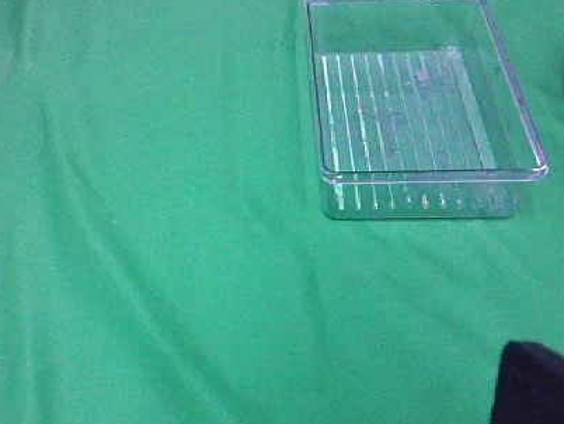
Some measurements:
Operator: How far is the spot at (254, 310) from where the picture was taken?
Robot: ~41.0 cm
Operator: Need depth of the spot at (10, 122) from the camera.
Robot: ~50.7 cm
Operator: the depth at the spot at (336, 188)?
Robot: ~44.6 cm
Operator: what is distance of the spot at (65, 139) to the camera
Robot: ~49.8 cm
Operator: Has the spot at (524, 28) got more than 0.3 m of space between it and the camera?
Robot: yes
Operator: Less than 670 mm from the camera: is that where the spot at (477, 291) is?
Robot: yes
